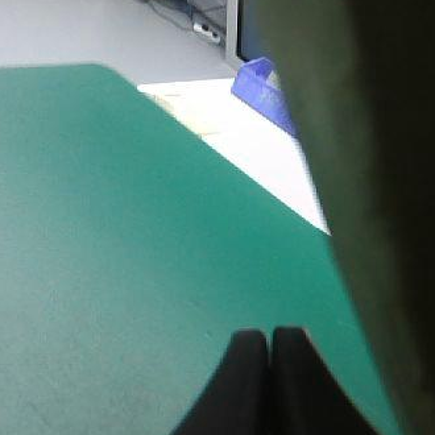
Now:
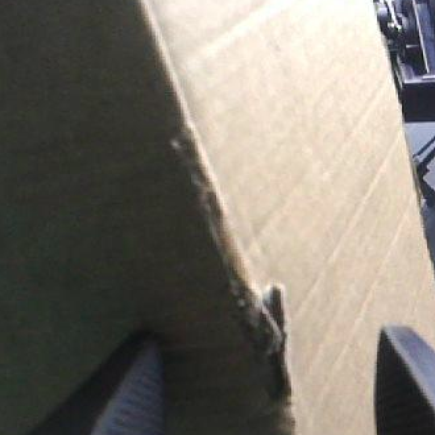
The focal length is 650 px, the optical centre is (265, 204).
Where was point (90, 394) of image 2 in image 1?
on the gripper
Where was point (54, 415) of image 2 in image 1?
on the gripper
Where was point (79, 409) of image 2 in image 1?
on the gripper
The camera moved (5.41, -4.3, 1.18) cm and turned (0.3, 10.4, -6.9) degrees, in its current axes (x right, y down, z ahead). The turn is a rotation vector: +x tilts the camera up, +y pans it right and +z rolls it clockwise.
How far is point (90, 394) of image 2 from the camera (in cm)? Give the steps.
Match in image 1: it moves with the camera, so can't triangulate
Depth ≈ 9.2 cm
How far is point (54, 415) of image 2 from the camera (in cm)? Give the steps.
Match in image 1: it moves with the camera, so can't triangulate
Depth ≈ 8.6 cm
